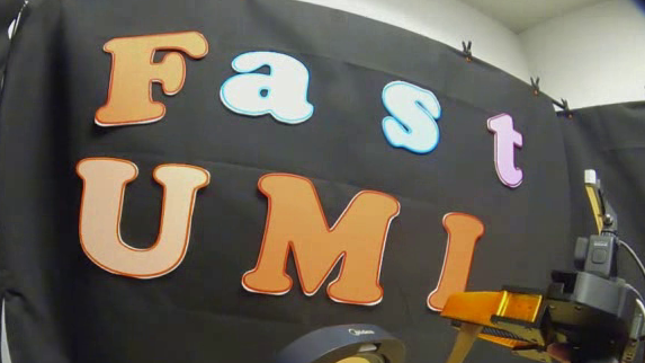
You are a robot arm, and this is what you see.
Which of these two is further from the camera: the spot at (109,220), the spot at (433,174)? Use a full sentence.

As for the spot at (109,220) and the spot at (433,174), the farther away is the spot at (433,174).

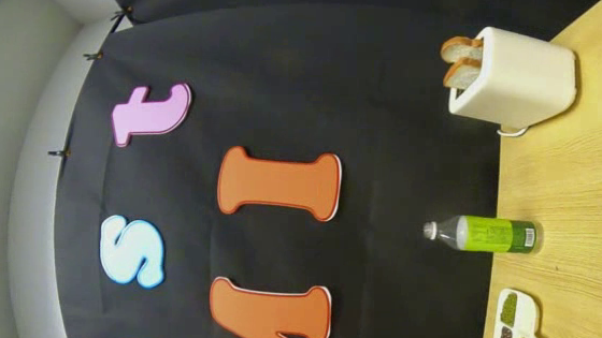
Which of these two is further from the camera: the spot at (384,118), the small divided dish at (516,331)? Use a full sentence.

As for the spot at (384,118) and the small divided dish at (516,331), the farther away is the spot at (384,118).

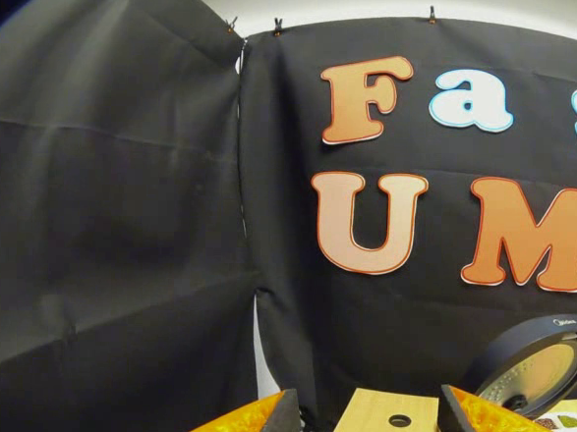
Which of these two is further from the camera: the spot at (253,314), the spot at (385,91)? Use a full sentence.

As for the spot at (253,314) and the spot at (385,91), the farther away is the spot at (253,314).

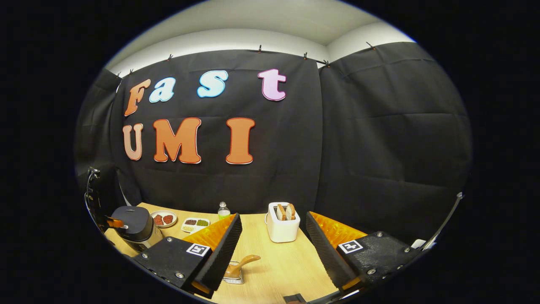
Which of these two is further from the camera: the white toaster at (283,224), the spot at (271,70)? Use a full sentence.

As for the white toaster at (283,224) and the spot at (271,70), the farther away is the spot at (271,70).

